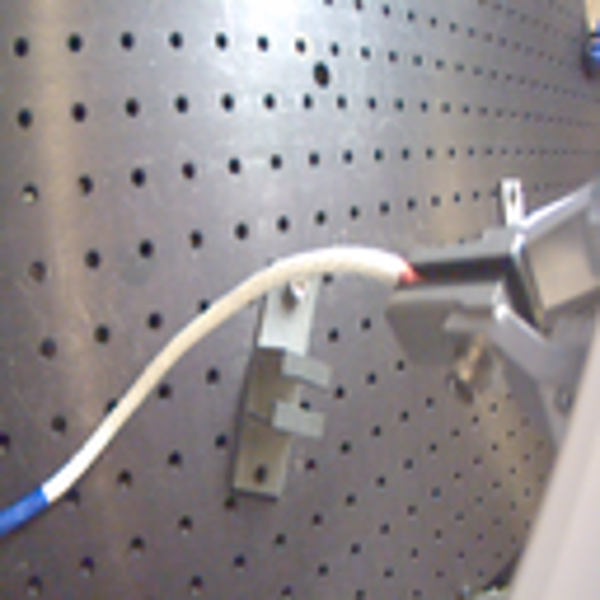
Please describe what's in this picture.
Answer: A pale cable with a blue section at one end curves over a grey perforated metal surface, past a small metal bracket bolted to it, towards a grey and black clamp-like device on the right.
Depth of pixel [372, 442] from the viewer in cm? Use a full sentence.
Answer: The estimated depth of pixel [372, 442] from the camera is 29.2 cm.
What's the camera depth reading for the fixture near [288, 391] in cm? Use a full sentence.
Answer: Seen from the camera, the fixture near [288, 391] lies at a depth of 24.5 cm.
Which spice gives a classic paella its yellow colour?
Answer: Saffron
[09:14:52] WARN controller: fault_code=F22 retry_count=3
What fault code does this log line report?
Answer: F22
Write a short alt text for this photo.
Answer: A white cable with a blue end stretches across a metal surface full of holes.
